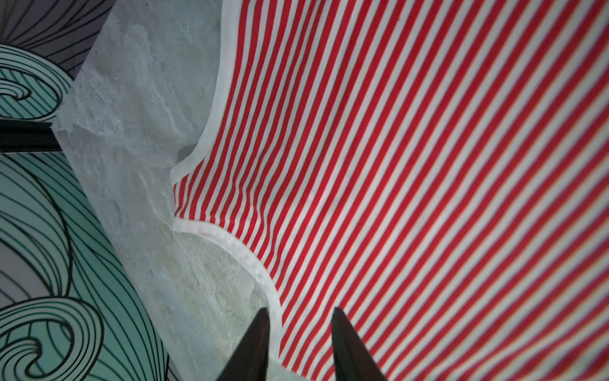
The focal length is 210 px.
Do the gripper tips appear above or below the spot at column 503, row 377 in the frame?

Above.

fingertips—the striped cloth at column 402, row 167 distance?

11.0 centimetres.

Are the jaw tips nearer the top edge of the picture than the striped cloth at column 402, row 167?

No.

